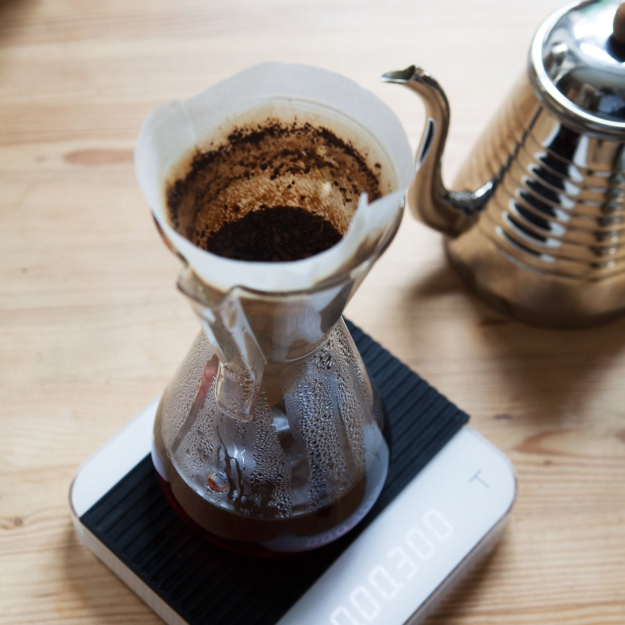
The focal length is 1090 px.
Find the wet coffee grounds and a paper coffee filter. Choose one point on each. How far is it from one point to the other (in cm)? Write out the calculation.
Wet coffee grounds: at (272, 191), depth ≈ 47.9 cm
Paper coffee filter: at (292, 95), depth ≈ 44.6 cm
Difference across the image ≈ 3.7 cm
Depth difference = 47.9 - 44.6 = 3.3 cm
Total distance = √(difference across the image² + depth difference²) = √(3.7² + 3.3²) = 5.0 cm
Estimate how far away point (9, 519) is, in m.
0.604
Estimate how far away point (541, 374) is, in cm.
67.3
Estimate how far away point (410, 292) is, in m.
0.699
